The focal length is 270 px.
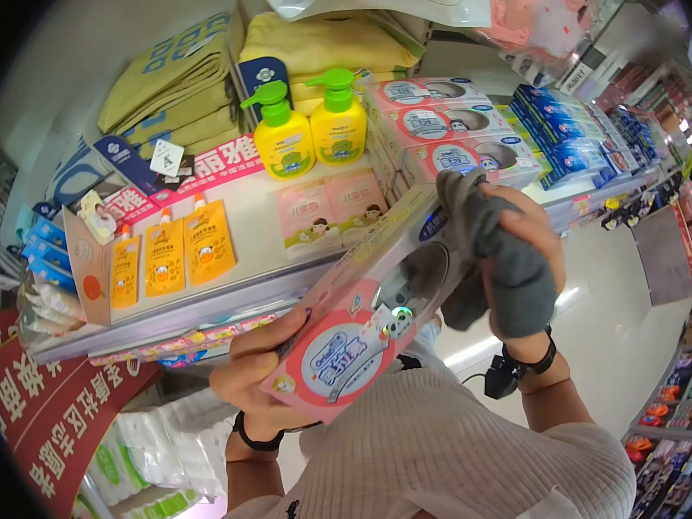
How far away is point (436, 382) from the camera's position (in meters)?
0.325

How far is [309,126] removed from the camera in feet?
0.945

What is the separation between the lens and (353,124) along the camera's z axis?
28.4 cm

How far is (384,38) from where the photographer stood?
216 mm

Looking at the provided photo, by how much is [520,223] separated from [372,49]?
0.244m

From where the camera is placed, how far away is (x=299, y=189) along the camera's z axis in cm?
33.3

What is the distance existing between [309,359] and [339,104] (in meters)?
0.255

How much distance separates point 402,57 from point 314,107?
120mm

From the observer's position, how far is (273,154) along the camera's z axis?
0.962 feet

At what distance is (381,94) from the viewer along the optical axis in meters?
0.257

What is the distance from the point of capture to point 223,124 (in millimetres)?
254

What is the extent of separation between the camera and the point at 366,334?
13.8cm

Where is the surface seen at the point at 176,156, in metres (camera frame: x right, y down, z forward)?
(-0.204, -0.120, 0.251)

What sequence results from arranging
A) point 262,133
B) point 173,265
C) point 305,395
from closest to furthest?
point 305,395
point 262,133
point 173,265

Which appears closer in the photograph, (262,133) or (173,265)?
(262,133)

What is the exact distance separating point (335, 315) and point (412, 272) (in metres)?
0.067

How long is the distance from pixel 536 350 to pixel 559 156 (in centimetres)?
39.1

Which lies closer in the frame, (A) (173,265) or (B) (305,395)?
(B) (305,395)

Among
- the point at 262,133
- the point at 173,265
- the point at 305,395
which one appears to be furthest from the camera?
the point at 173,265

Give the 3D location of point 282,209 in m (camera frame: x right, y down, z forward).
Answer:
(-0.081, -0.062, 0.326)

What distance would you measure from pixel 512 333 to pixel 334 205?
252 mm

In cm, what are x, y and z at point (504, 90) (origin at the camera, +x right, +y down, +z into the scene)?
(39.4, -43.9, 49.2)
